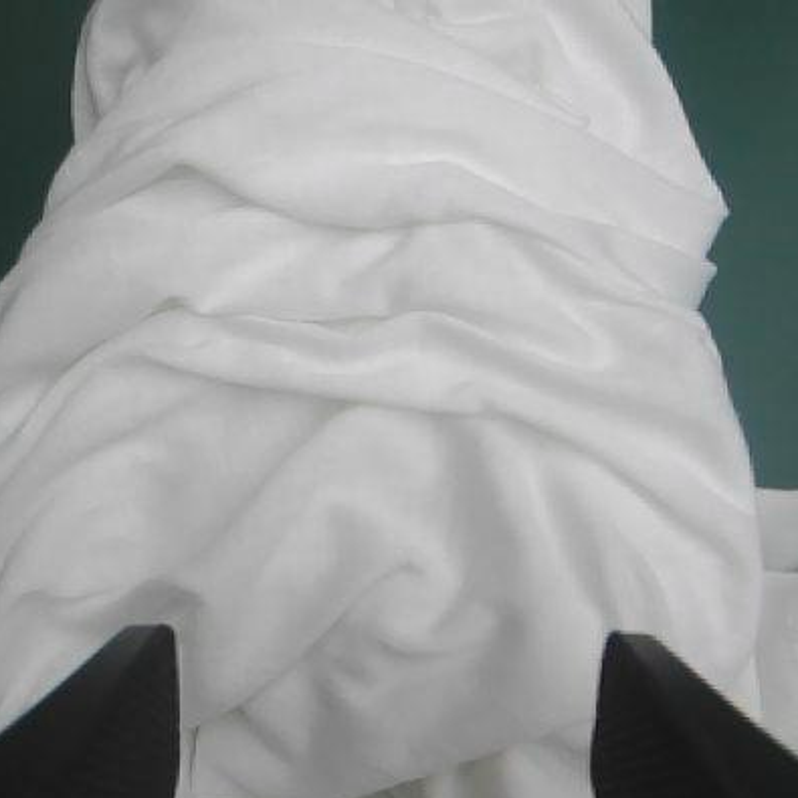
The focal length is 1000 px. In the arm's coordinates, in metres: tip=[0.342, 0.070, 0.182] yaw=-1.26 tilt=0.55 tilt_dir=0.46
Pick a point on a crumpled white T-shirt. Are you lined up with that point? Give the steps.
Crumpled white T-shirt: at (378, 405)
Going straight down, the gripper lands at: (412, 674)
Gap right in the image: about -0.007 m
Gap up in the image: about 0.053 m
Image right, in the arm's axes = (cos(yaw), sin(yaw)) = (cos(-1.26), sin(-1.26)) = (0.306, -0.952)
Image up, in the arm's axes = (-sin(yaw), cos(yaw)) = (0.952, 0.306)
Move = gap right * image right + gap up * image up = -0.007 * (0.306, -0.952) + 0.053 * (0.952, 0.306) = (0.048, 0.023) m
Target = tip + move = (0.342, 0.070) + (0.048, 0.023) = (0.390, 0.093) m
Distance to move = sqrt(0.048^2 + 0.023^2) = 0.053 m
Lined up (within 0.02 m)? 0.053 >= 0.02, so no
